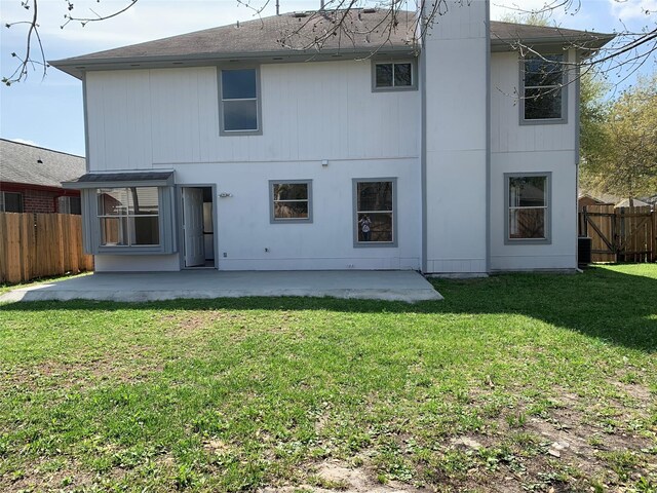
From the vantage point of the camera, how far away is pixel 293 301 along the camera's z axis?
784 centimetres

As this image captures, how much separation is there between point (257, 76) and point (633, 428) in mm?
10576

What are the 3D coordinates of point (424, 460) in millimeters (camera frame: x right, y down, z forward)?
(594, 1324, 2883)

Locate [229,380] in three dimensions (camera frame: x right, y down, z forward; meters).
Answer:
(-0.89, 1.20, 4.18)

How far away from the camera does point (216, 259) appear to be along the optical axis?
1191cm

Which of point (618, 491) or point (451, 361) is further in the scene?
point (451, 361)

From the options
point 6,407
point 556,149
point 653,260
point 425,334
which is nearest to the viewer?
point 6,407

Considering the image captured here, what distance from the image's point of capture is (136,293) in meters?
8.73

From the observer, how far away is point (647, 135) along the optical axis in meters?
19.9

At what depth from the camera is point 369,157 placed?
37.3ft

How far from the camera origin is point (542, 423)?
3.34 meters

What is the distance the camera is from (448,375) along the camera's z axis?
425cm

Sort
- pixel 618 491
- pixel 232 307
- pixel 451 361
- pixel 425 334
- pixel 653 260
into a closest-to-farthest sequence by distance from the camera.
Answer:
pixel 618 491 → pixel 451 361 → pixel 425 334 → pixel 232 307 → pixel 653 260

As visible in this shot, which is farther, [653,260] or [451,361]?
[653,260]

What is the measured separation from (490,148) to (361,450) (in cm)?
892

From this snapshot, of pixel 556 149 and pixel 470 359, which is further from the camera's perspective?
pixel 556 149

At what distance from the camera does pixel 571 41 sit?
5.09 meters

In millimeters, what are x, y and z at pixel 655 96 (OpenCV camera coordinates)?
(13435, -6179, 19156)

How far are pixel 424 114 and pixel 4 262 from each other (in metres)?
10.3

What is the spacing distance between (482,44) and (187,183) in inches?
301

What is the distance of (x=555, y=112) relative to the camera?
36.4ft

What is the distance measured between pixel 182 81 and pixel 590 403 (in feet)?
36.4

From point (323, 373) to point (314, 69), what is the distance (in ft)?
29.3
